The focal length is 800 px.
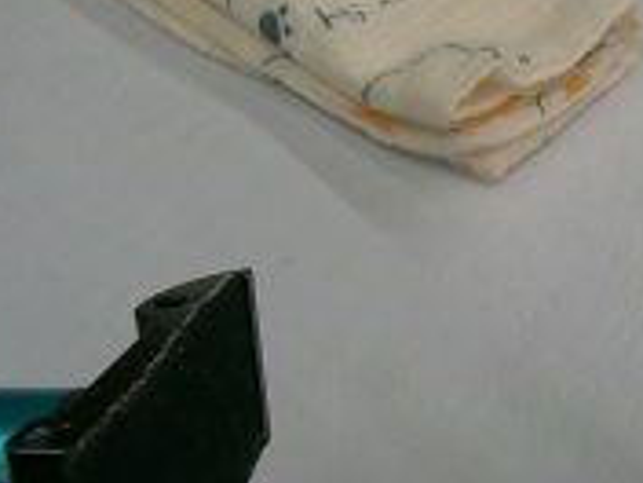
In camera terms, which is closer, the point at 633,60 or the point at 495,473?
the point at 495,473

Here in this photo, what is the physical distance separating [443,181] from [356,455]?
0.07m

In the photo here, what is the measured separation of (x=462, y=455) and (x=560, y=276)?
4.8 cm

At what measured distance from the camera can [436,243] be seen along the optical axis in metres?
0.19

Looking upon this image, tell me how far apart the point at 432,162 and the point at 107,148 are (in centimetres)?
9.5

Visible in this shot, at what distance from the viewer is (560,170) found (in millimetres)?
192

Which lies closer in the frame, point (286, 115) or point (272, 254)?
point (272, 254)

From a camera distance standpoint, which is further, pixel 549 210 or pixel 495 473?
pixel 549 210

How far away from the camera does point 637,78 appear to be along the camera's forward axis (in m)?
0.21

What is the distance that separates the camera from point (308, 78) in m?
0.22

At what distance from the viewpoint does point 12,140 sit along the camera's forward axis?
0.844ft

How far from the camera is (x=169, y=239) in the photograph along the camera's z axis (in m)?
0.21

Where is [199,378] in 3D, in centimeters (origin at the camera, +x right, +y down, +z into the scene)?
(-1.3, 1.5, 8.9)

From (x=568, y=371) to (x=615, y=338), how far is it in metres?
0.01

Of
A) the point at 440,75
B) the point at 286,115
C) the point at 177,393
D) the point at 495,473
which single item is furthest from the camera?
the point at 286,115

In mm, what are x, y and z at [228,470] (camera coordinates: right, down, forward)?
(-10, 26, 93)

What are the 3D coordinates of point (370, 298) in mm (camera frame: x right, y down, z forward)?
(12, 13, 182)

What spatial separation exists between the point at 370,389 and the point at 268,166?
77mm

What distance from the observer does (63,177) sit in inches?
9.43

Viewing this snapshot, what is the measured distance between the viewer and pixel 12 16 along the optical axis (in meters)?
0.31

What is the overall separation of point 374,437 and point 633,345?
0.06 meters

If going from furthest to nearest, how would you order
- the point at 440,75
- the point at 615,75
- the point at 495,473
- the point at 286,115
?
the point at 286,115
the point at 615,75
the point at 440,75
the point at 495,473

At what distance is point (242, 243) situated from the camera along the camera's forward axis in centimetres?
20.4
